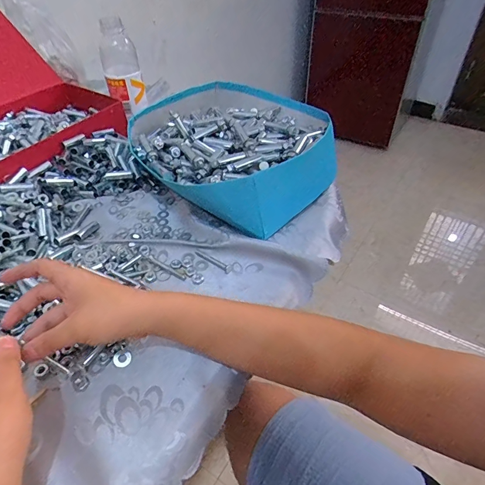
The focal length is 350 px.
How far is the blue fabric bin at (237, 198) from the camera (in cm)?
54.8
